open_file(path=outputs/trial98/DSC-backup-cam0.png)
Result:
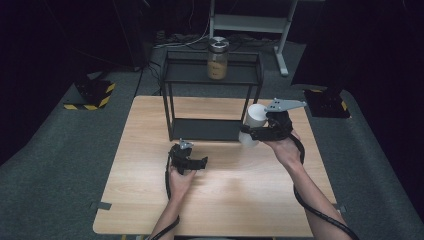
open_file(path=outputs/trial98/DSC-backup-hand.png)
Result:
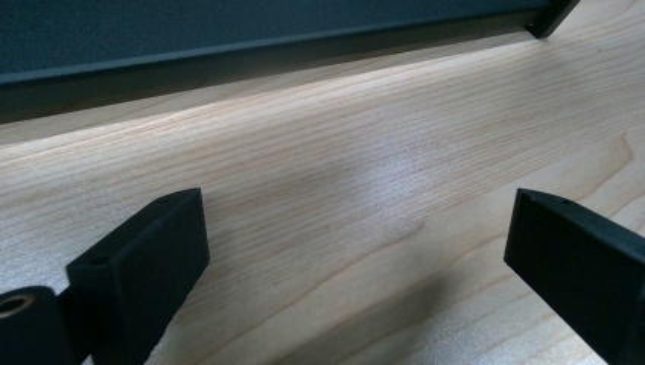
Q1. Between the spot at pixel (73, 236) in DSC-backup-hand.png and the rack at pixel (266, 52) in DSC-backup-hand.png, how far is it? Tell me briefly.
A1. Best guess: 86 mm.

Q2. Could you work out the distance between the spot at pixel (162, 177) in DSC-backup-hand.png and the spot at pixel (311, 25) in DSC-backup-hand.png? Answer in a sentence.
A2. The distance is about 81 mm.

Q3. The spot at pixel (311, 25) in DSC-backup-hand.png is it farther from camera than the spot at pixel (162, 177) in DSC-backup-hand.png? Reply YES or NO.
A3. YES

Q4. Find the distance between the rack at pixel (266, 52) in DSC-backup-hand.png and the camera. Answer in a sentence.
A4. It's about 122 mm away.

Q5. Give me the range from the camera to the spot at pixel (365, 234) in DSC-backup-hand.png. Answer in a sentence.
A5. The depth is 110 mm.

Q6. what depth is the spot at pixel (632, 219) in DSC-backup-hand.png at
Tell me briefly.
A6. Roughly 132 mm from the viewpoint.

